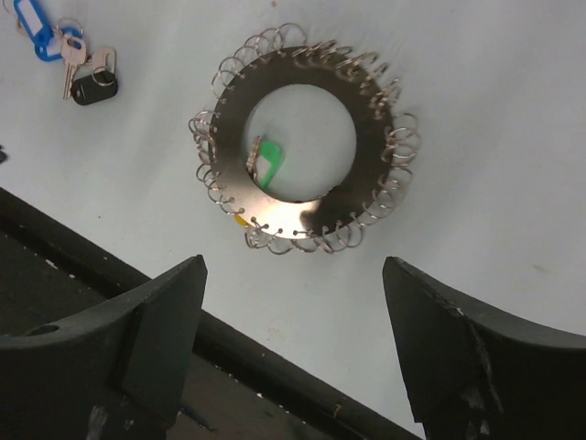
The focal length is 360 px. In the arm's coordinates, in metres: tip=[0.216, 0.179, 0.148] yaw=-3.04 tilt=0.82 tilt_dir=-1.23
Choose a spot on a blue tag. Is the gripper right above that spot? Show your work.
Blue tag: at (39, 27)
Going straight down, the gripper lands at: (337, 228)
Error right in the image ≈ -0.251 m
Error up in the image ≈ 0.167 m
Image right, in the arm's axes = (cos(yaw), sin(yaw)) = (cos(-3.04), sin(-3.04)) = (-0.995, -0.101)
Image up, in the arm's axes = (-sin(yaw), cos(yaw)) = (0.101, -0.995)
Move = error right · image right + error up · image up = -0.251 · (-0.995, -0.101) + 0.167 · (0.101, -0.995) = (0.267, -0.141) m
Target = tip + move = (0.216, 0.179) + (0.267, -0.141) = (0.483, 0.038) m
Length of the move = √(0.267² + (-0.141)²) = 0.302 m
Lined up (within 0.02 m)? 0.302 ≥ 0.02, so no
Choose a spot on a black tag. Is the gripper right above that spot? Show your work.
Black tag: at (90, 89)
Going straight down, the gripper lands at: (337, 228)
Error right in the image ≈ -0.209 m
Error up in the image ≈ 0.115 m
Image right, in the arm's axes = (cos(yaw), sin(yaw)) = (cos(-3.04), sin(-3.04)) = (-0.995, -0.101)
Image up, in the arm's axes = (-sin(yaw), cos(yaw)) = (0.101, -0.995)
Move = error right · image right + error up · image up = -0.209 · (-0.995, -0.101) + 0.115 · (0.101, -0.995) = (0.220, -0.093) m
Target = tip + move = (0.216, 0.179) + (0.220, -0.093) = (0.436, 0.086) m
Length of the move = √(0.220² + (-0.093)²) = 0.239 m
Lined up (within 0.02 m)? 0.239 ≥ 0.02, so no
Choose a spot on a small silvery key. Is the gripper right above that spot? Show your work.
Small silvery key: at (74, 55)
Going straight down, the gripper lands at: (337, 228)
Error right in the image ≈ -0.222 m
Error up in the image ≈ 0.143 m
Image right, in the arm's axes = (cos(yaw), sin(yaw)) = (cos(-3.04), sin(-3.04)) = (-0.995, -0.101)
Image up, in the arm's axes = (-sin(yaw), cos(yaw)) = (0.101, -0.995)
Move = error right · image right + error up · image up = -0.222 · (-0.995, -0.101) + 0.143 · (0.101, -0.995) = (0.235, -0.120) m
Target = tip + move = (0.216, 0.179) + (0.235, -0.120) = (0.451, 0.059) m
Length of the move = √(0.235² + (-0.120)²) = 0.264 m
Lined up (within 0.02 m)? 0.264 ≥ 0.02, so no
